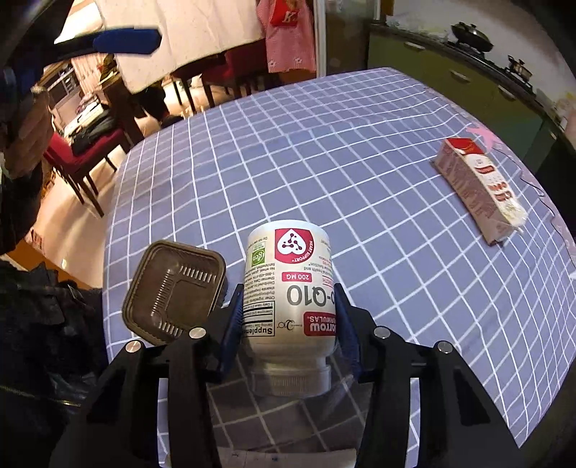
The Euclidean distance from the surface at (175, 175) to the surface at (232, 341) measures 20 cm.
The Euclidean distance from the surface at (129, 169) to the surface at (423, 92) measures 48 cm.
The Euclidean distance from the surface at (190, 256) to the surface at (145, 281) measures 4 cm.
In this image, the depth of the surface at (145, 281) is roughly 13 cm.
The surface at (222, 409) appears at a camera distance of 10 cm.
The surface at (190, 256) appears at a camera distance of 14 cm.
The z-distance from the camera to the surface at (232, 341) is 8 cm.
